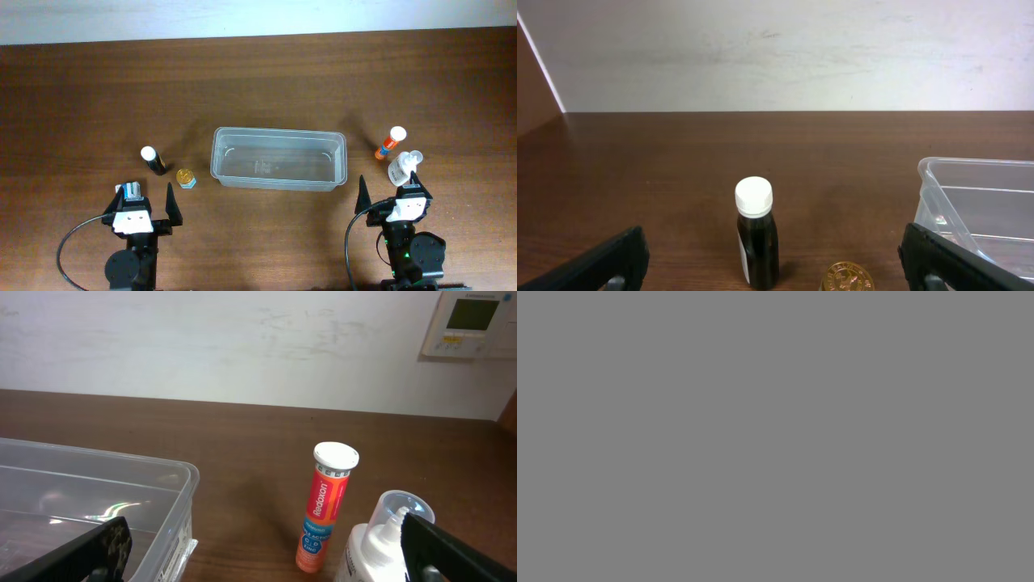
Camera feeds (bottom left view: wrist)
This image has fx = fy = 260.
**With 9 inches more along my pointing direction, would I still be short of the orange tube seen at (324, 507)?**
no

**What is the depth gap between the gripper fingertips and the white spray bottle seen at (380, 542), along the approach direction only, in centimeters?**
4.8

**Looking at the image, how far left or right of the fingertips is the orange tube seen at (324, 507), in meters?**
right: 0.055

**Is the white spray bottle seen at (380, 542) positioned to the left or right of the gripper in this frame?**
right

